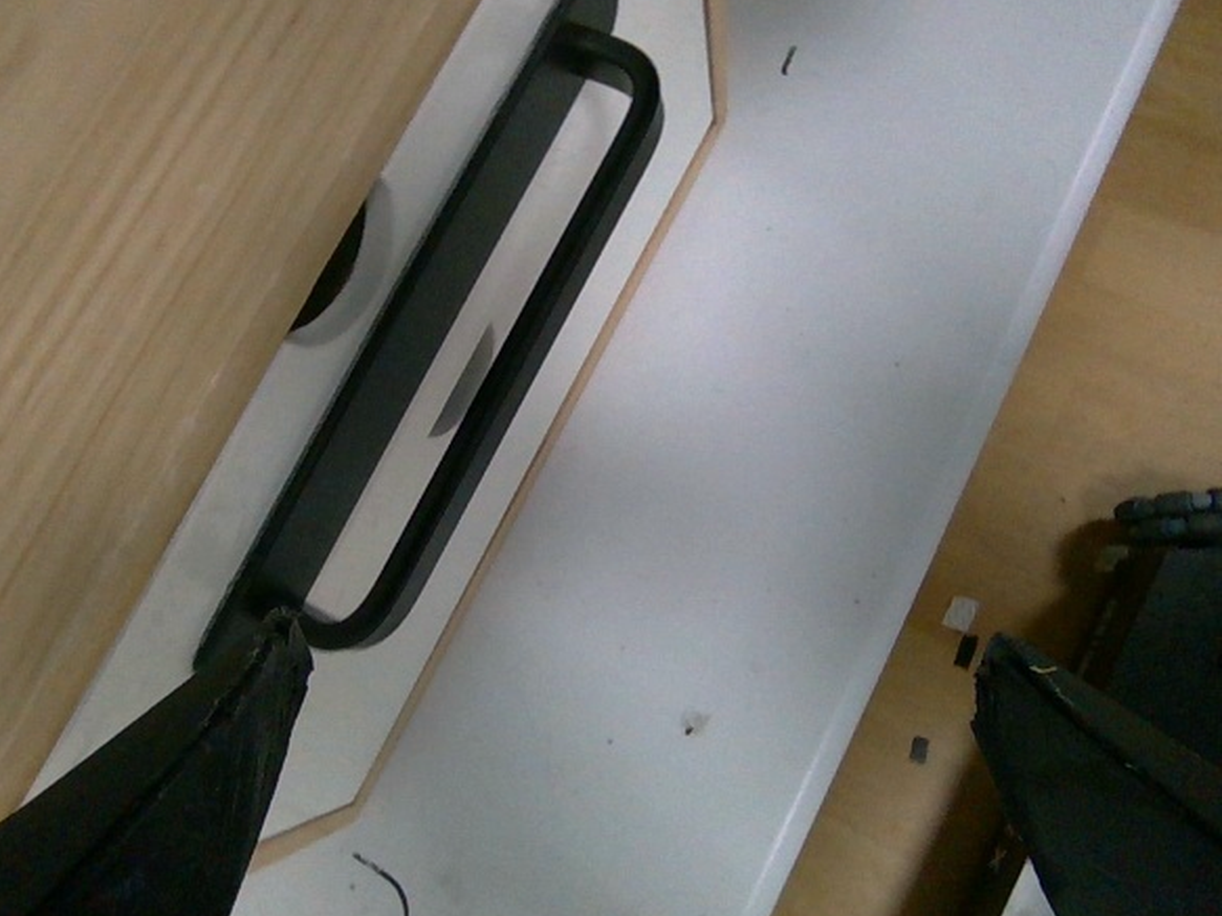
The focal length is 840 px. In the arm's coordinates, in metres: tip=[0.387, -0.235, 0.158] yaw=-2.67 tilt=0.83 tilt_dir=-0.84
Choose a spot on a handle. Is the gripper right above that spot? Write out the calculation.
Handle: pixel (520, 353)
Going straight down, the gripper lands at: (728, 663)
Offset right in the image: about -0.037 m
Offset up in the image: about 0.068 m
Image right, in the arm's axes = (cos(yaw), sin(yaw)) = (cos(-2.67), sin(-2.67)) = (-0.891, -0.454)
Image up, in the arm's axes = (-sin(yaw), cos(yaw)) = (0.454, -0.891)
Move = offset right * image right + offset up * image up = -0.037 * (-0.891, -0.454) + 0.068 * (0.454, -0.891) = (0.064, -0.044) m
Goal = tip + move = (0.387, -0.235) + (0.064, -0.044) = (0.451, -0.279) m
Distance to move = sqrt(0.064^2 + (-0.044)^2) = 0.078 m
Lined up (within 0.02 m)? 0.078 >= 0.02, so no
